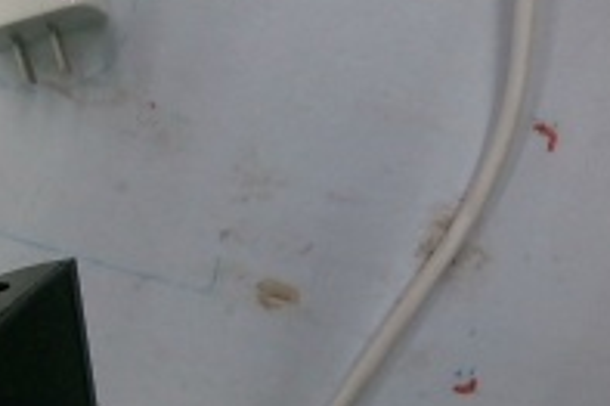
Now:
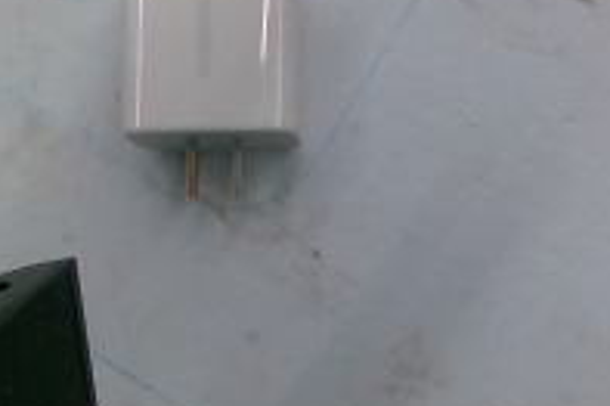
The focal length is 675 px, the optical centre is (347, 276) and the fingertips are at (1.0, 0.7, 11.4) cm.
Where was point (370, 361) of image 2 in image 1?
[221, 181]
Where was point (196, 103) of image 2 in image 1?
[1, 1]
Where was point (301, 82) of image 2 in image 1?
out of view
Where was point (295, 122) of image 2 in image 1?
out of view
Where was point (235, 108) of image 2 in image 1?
out of view
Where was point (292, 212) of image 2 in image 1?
[122, 75]
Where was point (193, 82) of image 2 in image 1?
out of view
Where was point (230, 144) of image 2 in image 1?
[46, 30]
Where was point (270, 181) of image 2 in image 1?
[97, 54]
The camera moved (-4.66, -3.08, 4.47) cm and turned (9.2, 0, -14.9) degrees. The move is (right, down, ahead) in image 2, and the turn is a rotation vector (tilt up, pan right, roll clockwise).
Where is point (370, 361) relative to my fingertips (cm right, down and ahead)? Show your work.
Same point in image 1: (221, 181)
Lens distortion: small
With the camera's turn undone = (221, 181) rotated by (-9.2, 0, 14.9) degrees = (237, 260)
Parallax in x = 237 - 370 = -133 px
Pixels from centre = 237 - 347 = -110 px
Depth = (focal length × move right - pixels from centre × move ahead) / parallax = (675 × (-4.66) - (-110) × 4.47) / (-133) = (-3145.5 - (-491.7)) / (-133) = -2653.8 / (-133) = 20.0 cm
Right of the camera = (x - centre x) × depth / focal length = (370 - 347) × 20.0 / 675 = 0.7 cm
Down from the camera = (y - centre y) × depth / focal length = (361 - 276) × 20.0 / 675 = 2.5 cm
Offset = (right, down, depth) - fingertips = (0.7, 2.5, 20.0) - (1.0, 0.7, 11.4) = (-0.3, 1.8, 8.6) cm
Between the fingers? no
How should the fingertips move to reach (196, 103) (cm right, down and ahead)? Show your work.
Same point in image 1: (1, 1)
Lens distortion: small
With the camera's turn undone = (1, 1) rotated by (-9.2, 0, 14.9) degrees = (85, 46)
Parallax in x = 85 - 196 = -111 px
Pixels from centre = 85 - 347 = -262 px
Depth = (focal length × move right - pixels from centre × move ahead) / parallax = (675 × (-4.66) - (-262) × 4.47) / (-111) = (-3145.5 - (-1171.14)) / (-111) = -1974.36 / (-111) = 17.8 cm
Right of the camera = (x - centre x) × depth / focal length = (196 - 347) × 17.8 / 675 = -4.0 cm
Down from the camera = (y - centre y) × depth / focal length = (103 - 276) × 17.8 / 675 = -4.6 cm
Offset = (right, down, depth) - fingertips = (-4.0, -4.6, 17.8) - (1.0, 0.7, 11.4) = (-5.0, -5.3, 6.4) cm
Between the fingers? no
